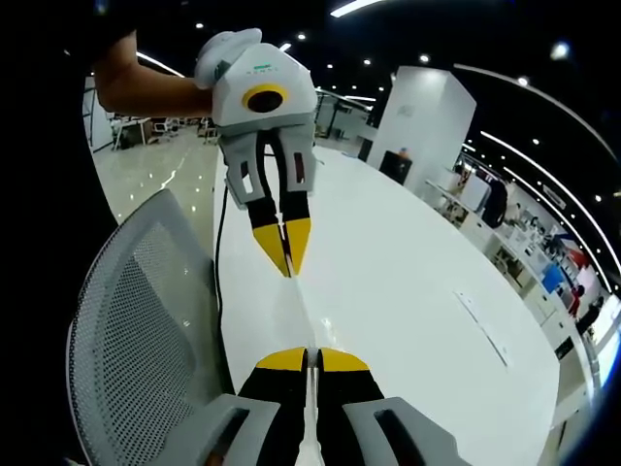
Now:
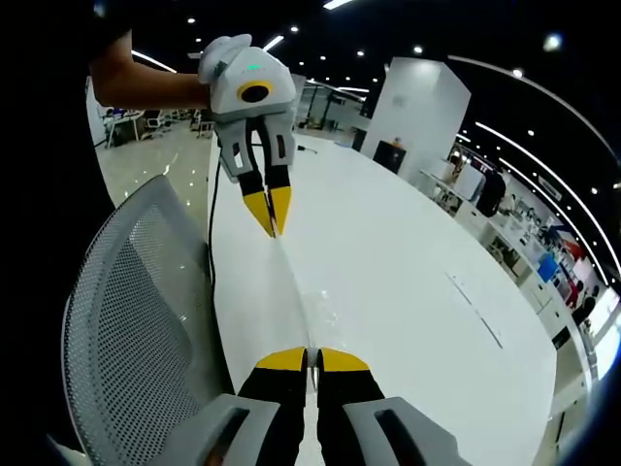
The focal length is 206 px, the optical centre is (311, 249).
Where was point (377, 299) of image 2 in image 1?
[384, 319]
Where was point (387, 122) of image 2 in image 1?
[394, 132]
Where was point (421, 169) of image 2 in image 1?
[427, 180]
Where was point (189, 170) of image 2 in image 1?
[196, 175]
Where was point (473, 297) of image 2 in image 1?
[479, 313]
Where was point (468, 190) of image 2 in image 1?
[473, 201]
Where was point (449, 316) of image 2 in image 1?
[454, 334]
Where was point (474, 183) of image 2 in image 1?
[480, 193]
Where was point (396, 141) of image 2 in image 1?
[402, 151]
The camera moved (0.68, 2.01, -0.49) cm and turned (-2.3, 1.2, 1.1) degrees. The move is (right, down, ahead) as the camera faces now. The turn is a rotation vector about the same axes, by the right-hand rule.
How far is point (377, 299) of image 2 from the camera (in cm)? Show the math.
Same point in image 1: (384, 319)
Lens distortion: too large to triangulate
Estimated depth ~ 36.7 cm
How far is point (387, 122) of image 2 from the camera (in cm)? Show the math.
Same point in image 1: (394, 132)
Lens distortion: too large to triangulate
Estimated depth ~ 214.9 cm
